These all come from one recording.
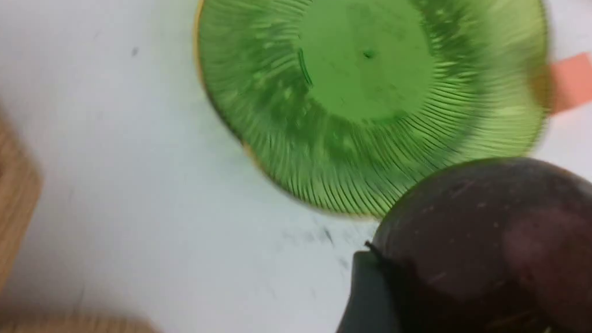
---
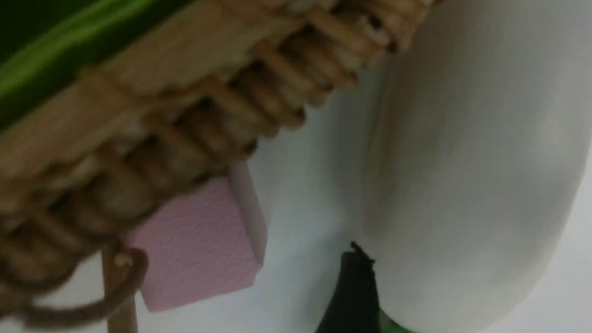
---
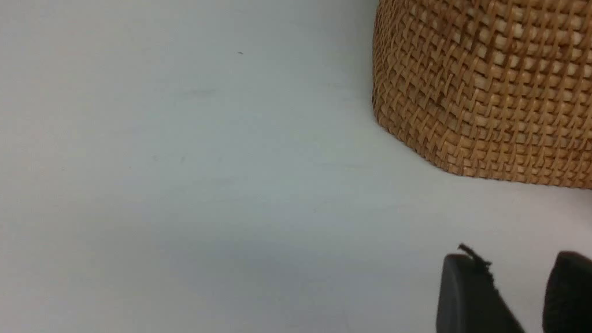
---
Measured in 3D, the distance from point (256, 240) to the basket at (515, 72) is 6.0 inches.
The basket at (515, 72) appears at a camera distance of 9.9 inches.
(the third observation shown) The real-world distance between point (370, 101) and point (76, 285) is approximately 8.3 inches.
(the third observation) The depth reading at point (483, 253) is 10.5 inches.
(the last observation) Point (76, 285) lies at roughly 9.1 inches from the camera.
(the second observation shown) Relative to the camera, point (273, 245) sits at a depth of 7.6 inches.
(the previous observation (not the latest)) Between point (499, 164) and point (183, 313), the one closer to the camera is point (499, 164).
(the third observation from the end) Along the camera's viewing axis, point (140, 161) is 13.3 inches out.
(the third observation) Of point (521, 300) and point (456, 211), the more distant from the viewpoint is point (456, 211).
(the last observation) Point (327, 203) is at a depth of 11.0 inches.
